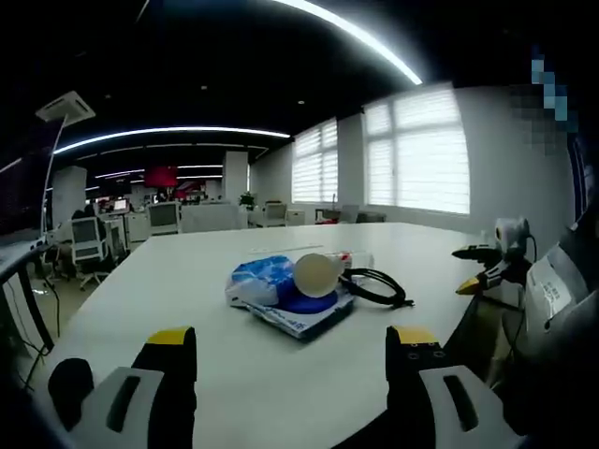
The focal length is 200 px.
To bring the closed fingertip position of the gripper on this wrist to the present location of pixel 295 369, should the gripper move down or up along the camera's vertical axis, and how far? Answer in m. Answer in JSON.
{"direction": "down", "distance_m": 0.090}

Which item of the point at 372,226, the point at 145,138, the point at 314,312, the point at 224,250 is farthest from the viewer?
the point at 145,138

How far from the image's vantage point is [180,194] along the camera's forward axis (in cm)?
509.3

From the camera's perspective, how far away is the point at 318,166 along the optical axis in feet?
13.307

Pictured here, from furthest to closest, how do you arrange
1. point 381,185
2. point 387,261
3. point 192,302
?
point 381,185 > point 387,261 > point 192,302

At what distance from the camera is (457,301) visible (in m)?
0.277

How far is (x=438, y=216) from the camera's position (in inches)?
75.83

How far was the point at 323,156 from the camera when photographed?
12.768ft

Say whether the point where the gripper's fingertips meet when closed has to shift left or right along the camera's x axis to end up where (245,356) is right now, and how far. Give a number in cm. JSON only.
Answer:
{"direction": "left", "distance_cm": 5.5}

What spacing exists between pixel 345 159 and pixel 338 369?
3554 mm

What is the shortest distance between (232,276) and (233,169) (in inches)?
234.10

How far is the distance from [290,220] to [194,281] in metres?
3.285

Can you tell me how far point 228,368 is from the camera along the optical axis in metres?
0.172

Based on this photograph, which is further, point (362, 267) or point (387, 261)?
point (387, 261)

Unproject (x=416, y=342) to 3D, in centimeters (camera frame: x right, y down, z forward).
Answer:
(6.0, 5.2, 7.5)

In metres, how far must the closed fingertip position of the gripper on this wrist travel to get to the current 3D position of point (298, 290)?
0.200

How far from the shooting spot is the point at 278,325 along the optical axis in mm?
236

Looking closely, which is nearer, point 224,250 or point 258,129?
point 224,250

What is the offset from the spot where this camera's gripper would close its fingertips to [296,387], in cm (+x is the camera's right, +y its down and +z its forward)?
(0.3, 9.4, 2.7)

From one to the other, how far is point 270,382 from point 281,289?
5.60 inches

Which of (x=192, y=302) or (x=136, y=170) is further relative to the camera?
(x=136, y=170)

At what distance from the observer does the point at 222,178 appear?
18.551ft

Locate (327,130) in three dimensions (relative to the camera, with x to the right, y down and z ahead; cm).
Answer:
(65.1, -222.8, 367.5)

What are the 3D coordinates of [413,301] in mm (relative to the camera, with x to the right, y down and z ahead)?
(211, 116, 300)

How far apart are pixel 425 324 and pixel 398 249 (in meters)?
0.527

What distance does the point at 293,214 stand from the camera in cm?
366.6

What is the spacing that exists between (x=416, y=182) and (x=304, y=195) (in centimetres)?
281.7
